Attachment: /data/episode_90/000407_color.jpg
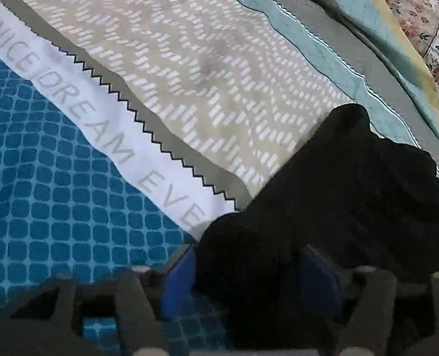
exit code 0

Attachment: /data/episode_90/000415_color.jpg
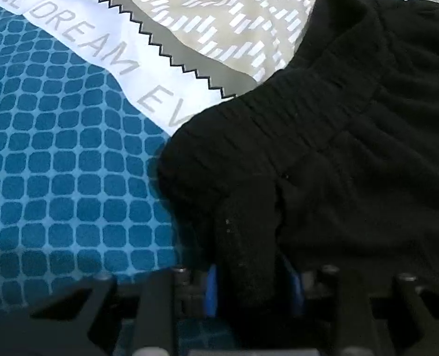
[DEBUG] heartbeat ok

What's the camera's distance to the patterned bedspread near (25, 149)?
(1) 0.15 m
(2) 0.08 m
(1) 0.15 m
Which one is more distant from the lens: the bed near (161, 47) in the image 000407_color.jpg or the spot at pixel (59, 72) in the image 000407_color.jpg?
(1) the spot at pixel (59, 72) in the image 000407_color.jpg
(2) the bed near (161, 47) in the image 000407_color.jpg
(2) the bed near (161, 47) in the image 000407_color.jpg
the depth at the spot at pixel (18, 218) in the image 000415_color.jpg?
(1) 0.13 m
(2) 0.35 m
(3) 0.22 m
(1) 0.13 m
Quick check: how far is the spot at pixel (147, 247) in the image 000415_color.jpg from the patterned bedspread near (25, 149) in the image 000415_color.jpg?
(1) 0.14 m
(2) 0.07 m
(2) 0.07 m
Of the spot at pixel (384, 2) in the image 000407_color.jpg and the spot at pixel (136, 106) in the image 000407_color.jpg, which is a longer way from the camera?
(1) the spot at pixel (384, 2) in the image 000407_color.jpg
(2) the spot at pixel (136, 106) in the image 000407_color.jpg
(1) the spot at pixel (384, 2) in the image 000407_color.jpg
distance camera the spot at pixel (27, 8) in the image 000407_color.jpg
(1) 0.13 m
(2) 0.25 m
(2) 0.25 m
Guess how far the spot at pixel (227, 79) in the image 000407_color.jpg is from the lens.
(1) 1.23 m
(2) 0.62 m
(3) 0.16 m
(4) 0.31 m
(4) 0.31 m
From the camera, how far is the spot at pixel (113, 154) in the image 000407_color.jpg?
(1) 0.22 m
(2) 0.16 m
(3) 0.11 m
(1) 0.22 m
